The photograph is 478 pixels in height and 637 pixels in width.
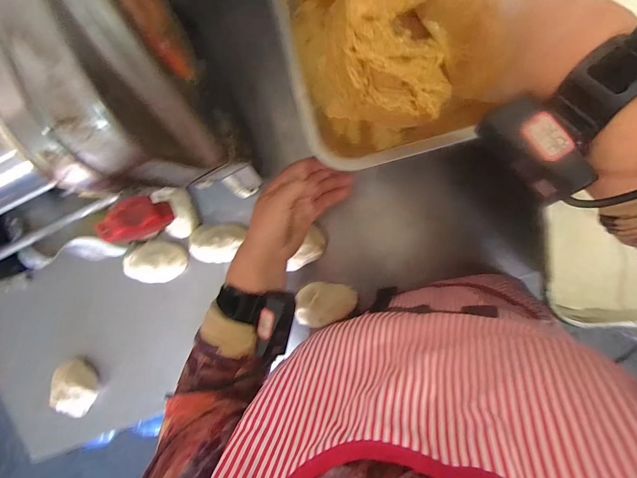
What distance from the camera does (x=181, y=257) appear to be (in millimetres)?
516

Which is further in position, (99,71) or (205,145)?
(205,145)

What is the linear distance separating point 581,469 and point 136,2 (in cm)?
41.2

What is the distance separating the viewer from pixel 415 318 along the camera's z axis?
1.086ft

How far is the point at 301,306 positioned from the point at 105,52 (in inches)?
15.39

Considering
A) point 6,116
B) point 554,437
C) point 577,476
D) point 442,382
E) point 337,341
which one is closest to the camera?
point 6,116

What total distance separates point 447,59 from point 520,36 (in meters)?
0.04

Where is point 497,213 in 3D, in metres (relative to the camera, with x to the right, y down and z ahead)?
(0.308, -0.043, 0.561)

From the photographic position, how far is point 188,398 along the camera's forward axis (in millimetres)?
340

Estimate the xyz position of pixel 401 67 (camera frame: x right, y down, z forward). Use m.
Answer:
(0.049, -0.101, 0.193)

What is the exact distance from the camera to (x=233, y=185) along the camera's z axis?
447 mm

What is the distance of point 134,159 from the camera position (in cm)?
19.9

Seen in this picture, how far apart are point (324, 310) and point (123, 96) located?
367 mm

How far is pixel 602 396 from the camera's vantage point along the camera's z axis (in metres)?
0.24

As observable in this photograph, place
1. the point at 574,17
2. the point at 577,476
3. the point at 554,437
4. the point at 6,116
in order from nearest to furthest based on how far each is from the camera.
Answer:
the point at 6,116, the point at 574,17, the point at 577,476, the point at 554,437

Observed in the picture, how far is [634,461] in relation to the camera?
19.9 centimetres

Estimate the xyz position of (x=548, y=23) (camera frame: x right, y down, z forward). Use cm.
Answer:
(13.2, -12.4, 18.8)

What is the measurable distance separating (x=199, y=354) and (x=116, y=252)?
25.2 centimetres

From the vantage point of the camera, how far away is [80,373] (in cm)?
53.5

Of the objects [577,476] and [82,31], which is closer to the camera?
[82,31]

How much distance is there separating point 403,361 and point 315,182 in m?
0.21

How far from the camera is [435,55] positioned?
209 mm
